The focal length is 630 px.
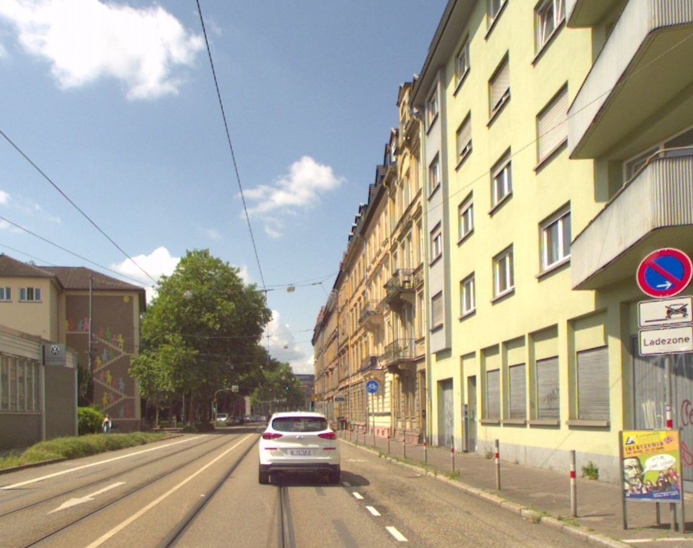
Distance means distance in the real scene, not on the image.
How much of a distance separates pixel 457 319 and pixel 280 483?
12.4m

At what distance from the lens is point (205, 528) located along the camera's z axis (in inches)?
314

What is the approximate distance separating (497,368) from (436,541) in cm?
1357

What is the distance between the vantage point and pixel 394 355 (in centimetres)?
3220

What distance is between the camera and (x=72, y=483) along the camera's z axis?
526 inches

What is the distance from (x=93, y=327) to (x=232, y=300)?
14325 millimetres

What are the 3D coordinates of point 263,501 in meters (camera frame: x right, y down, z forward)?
(-1.49, 3.95, 10.60)

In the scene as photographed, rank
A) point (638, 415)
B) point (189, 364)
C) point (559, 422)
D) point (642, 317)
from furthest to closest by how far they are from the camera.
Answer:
1. point (189, 364)
2. point (559, 422)
3. point (638, 415)
4. point (642, 317)

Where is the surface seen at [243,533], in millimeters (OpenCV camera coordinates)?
(-1316, 3237, 7514)

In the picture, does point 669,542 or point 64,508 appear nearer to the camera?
point 669,542

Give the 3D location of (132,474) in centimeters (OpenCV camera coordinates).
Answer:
(-570, 515, 1550)

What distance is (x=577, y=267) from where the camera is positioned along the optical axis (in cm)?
1362

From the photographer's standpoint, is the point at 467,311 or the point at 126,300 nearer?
the point at 467,311

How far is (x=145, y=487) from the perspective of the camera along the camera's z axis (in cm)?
1246

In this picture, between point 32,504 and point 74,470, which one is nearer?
point 32,504

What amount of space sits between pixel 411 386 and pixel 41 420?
20.3 metres

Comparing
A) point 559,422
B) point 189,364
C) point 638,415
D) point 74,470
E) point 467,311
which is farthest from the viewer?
point 189,364

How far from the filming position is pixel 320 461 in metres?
12.9

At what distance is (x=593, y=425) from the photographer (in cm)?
1385

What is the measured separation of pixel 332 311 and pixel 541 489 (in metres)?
64.7

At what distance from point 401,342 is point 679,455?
2364cm

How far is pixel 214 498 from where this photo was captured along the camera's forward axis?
1094 centimetres

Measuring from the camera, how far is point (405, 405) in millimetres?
33407
